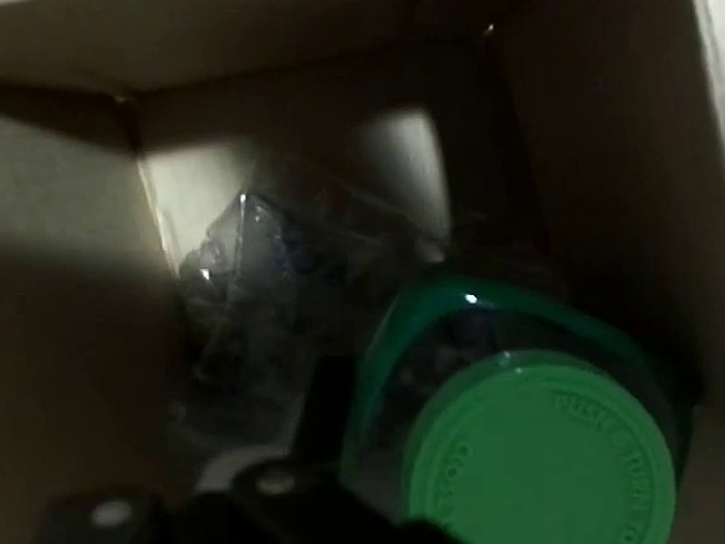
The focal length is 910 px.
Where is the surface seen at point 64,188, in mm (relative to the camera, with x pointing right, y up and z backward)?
(-93, 26, -296)

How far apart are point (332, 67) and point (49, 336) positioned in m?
0.188

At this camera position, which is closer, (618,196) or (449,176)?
(618,196)

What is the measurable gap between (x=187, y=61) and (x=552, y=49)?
0.122 m

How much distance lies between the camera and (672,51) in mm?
186

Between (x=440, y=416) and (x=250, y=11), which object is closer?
(x=440, y=416)

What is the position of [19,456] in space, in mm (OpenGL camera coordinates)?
(-79, -43, -217)

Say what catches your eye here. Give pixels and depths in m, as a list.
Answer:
- green bottle [544, 472]: 0.186 m

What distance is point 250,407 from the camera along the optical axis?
0.352m

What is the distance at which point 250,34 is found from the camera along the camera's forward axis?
27.4 cm

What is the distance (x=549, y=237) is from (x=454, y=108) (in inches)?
2.73

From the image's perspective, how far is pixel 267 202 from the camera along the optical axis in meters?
0.378

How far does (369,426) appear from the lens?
8.21 inches

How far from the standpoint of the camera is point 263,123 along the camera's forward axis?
397 millimetres

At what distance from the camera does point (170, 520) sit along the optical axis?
0.113m

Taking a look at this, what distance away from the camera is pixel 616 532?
188 millimetres

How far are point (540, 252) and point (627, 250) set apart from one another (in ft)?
0.396

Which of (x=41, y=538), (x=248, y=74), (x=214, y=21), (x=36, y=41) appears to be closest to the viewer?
(x=41, y=538)
